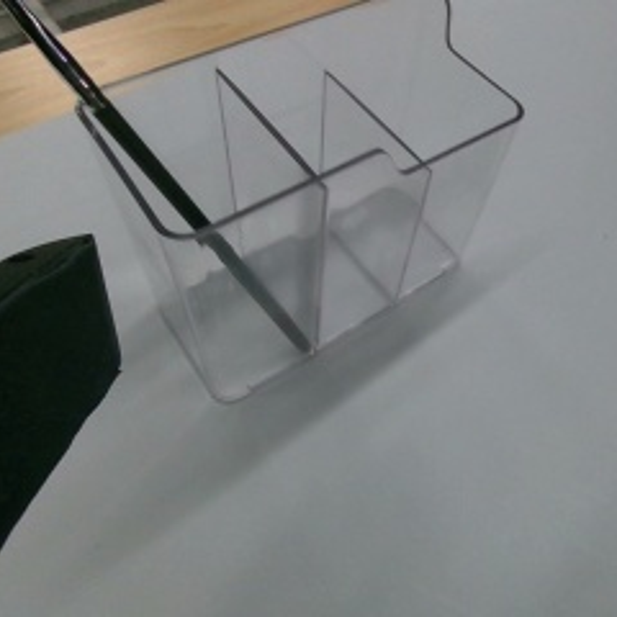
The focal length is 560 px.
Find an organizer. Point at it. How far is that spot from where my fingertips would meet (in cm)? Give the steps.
Where the fingertips would meet: pixel (384, 284), depth ~ 10.8 cm
Organizer: pixel (327, 132), depth ~ 21.4 cm
Forward = object depth - fingertip depth = 21.4 - 10.8 = 10.6 cm
Right of the fingertips ~ -1.7 cm
Down from the fingertips ~ -6.3 cm
Straight-line distance = sqrt(forward**2 + right**2 + down**2) = sqrt(10.6**2 + (-1.7)**2 + (-6.3)**2) = 12.4 cm
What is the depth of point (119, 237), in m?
0.252
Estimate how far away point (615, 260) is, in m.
0.270
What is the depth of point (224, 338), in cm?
17.7
